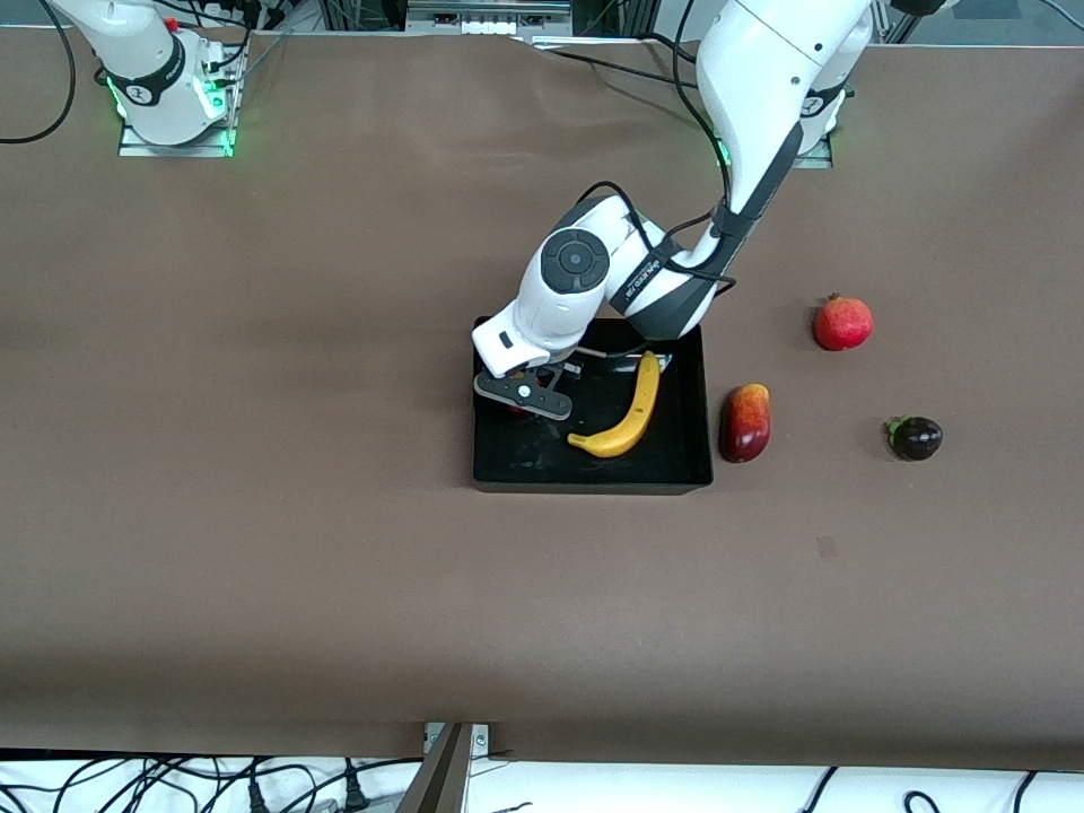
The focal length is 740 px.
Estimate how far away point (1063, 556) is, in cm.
104.3
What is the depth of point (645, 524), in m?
1.057
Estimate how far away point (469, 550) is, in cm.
104.8
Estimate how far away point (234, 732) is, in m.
0.965
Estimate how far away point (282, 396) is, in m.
1.122
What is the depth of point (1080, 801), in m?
0.954
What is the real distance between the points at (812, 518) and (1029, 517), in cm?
31.3
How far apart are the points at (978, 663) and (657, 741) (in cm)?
45.3
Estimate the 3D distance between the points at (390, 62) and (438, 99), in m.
0.119
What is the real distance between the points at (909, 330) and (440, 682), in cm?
89.3
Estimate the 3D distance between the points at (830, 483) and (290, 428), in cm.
80.1
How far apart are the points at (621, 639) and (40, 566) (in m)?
0.819
